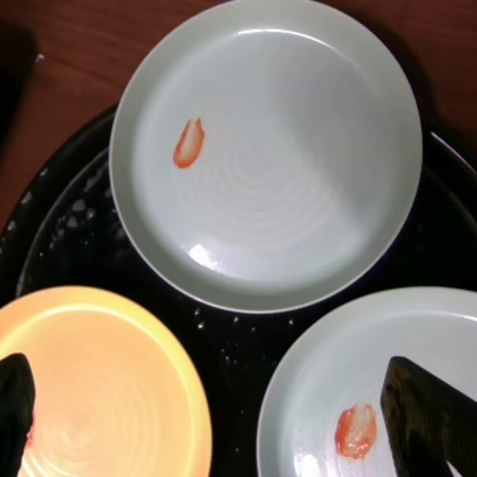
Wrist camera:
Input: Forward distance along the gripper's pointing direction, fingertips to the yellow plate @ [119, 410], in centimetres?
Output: 14 centimetres.
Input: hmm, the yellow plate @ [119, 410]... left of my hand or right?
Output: Left.
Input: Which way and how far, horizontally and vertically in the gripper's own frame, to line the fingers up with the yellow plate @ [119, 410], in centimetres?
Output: Left: 6 centimetres, down: 15 centimetres.
